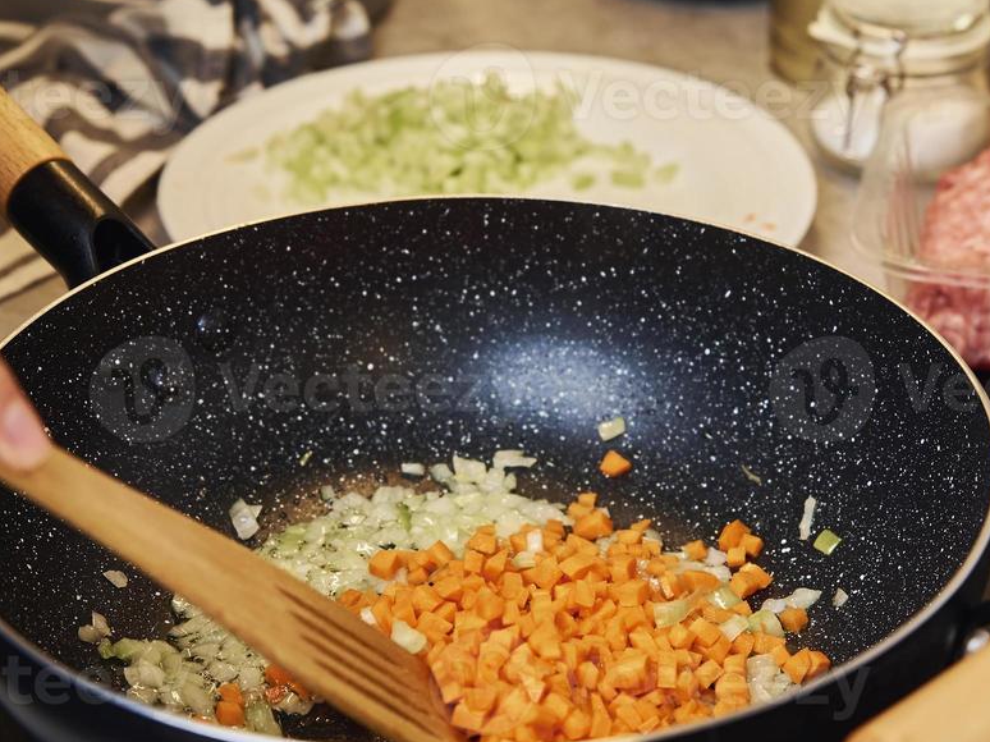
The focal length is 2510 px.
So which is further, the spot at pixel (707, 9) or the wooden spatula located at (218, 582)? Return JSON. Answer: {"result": "spot at pixel (707, 9)"}
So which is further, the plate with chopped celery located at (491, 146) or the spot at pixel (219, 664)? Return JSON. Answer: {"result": "plate with chopped celery located at (491, 146)"}
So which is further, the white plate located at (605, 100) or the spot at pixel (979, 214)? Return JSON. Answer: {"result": "white plate located at (605, 100)"}
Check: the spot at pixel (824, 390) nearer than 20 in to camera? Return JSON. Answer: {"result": false}
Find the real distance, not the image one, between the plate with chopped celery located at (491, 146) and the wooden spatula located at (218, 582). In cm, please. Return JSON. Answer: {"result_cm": 37.0}
